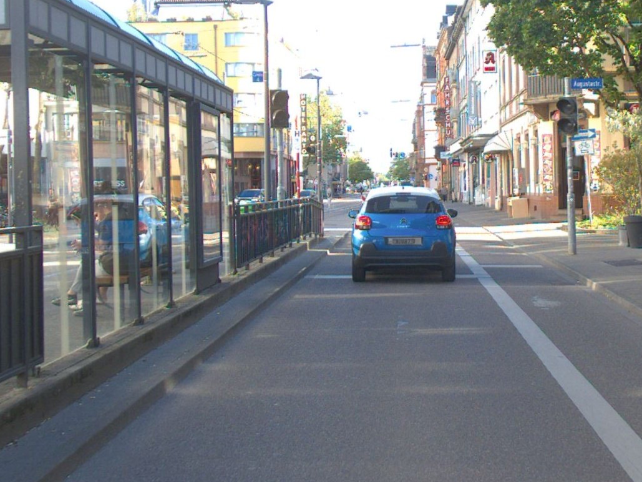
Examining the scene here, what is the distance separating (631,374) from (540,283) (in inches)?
286

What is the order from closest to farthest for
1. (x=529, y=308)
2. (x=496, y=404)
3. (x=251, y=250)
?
(x=496, y=404) → (x=529, y=308) → (x=251, y=250)

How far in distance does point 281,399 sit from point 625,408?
248 centimetres

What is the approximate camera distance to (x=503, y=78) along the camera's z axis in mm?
49696

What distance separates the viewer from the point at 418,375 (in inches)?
323

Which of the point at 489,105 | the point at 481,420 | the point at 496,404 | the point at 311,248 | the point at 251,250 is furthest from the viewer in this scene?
the point at 489,105

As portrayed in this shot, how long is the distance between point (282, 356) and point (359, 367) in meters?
0.88

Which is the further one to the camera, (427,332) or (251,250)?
(251,250)

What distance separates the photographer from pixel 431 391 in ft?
25.1

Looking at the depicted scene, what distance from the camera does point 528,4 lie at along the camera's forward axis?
28226 millimetres

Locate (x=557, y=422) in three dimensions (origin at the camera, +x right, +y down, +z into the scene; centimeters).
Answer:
(153, 112, 646)

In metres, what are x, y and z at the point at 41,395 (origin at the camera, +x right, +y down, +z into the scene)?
(-1.69, 0.89, 6.40)

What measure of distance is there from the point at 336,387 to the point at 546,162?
99.4 ft

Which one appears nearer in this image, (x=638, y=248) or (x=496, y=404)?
(x=496, y=404)

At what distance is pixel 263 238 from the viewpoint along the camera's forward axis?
54.9 feet

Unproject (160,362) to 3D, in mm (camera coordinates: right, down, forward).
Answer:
(-1321, 954, 8597)

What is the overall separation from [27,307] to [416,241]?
9590 mm

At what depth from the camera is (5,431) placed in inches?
230

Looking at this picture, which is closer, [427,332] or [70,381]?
[70,381]

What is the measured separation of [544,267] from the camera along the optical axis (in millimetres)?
18147

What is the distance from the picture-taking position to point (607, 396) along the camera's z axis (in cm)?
720

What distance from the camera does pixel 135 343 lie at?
27.7 ft

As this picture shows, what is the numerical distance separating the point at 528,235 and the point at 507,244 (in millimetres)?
2952
